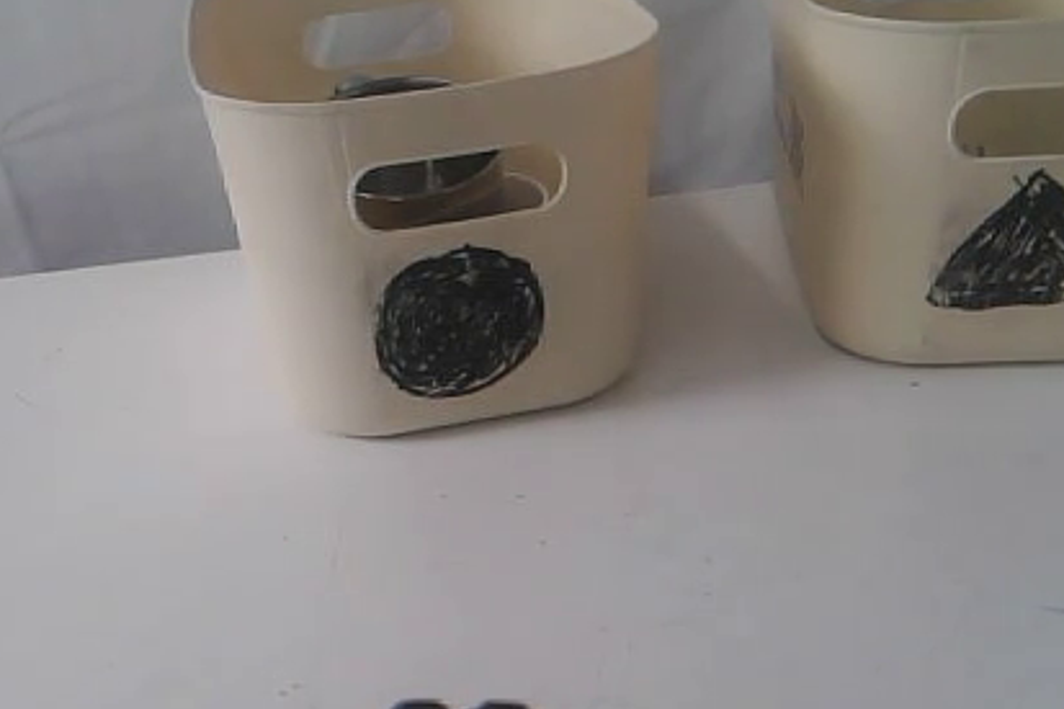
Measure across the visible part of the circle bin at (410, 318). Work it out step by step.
Physical span ~ 15.8 cm
Edge pixels: (235, 216), (648, 158)
Span in pixels = sqrt((648 - 235)**2 + (216 - 158)**2) = 417 px
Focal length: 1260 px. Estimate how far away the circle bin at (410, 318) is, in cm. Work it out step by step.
Depth = focal length * physical span / span in pixels = 1260 * 15.8 / 417 = 47.7 cm
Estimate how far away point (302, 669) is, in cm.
40.8
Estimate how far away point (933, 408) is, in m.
0.51
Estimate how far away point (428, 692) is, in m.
0.39
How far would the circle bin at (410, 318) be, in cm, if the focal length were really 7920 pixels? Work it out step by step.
Depth = focal length * physical span / span in pixels = 7920 * 15.8 / 417 = 300.1 cm
